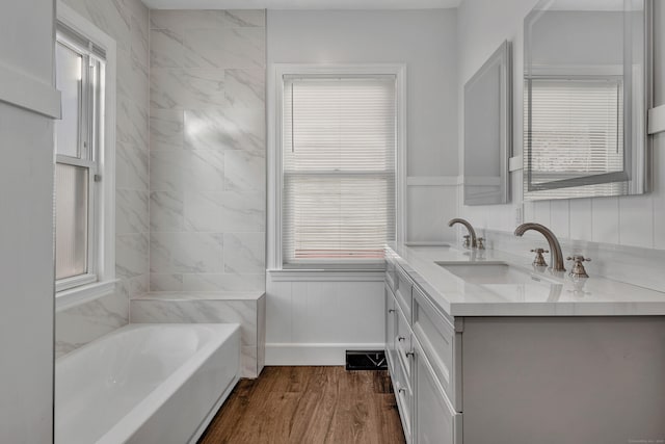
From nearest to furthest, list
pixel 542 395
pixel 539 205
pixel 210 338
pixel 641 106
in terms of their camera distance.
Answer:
pixel 542 395 → pixel 641 106 → pixel 539 205 → pixel 210 338

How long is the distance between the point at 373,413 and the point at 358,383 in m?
0.39

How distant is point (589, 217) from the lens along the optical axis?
4.63ft

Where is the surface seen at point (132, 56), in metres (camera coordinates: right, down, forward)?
(-1.36, -1.12, 2.78)

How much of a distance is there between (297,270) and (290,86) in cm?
136

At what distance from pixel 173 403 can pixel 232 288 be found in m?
1.35

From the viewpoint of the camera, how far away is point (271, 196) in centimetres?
301

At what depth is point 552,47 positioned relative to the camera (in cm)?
159

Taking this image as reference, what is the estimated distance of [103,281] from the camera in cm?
253

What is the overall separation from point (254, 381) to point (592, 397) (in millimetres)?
2217

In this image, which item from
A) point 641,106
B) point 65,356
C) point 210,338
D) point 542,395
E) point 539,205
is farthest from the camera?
point 210,338

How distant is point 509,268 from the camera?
1.71 m

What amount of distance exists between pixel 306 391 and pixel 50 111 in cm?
232

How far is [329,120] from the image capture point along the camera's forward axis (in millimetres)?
3016

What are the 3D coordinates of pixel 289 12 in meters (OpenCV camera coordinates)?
(-0.31, -1.52, 2.97)

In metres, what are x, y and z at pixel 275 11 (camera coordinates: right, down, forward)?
(-0.41, -1.53, 2.97)

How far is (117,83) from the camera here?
262 cm

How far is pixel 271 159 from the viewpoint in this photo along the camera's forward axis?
3004mm

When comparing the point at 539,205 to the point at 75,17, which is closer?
the point at 539,205

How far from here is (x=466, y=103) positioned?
8.84 ft

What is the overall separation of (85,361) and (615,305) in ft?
7.88

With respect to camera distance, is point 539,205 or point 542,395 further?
point 539,205

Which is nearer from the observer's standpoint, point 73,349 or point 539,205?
point 539,205
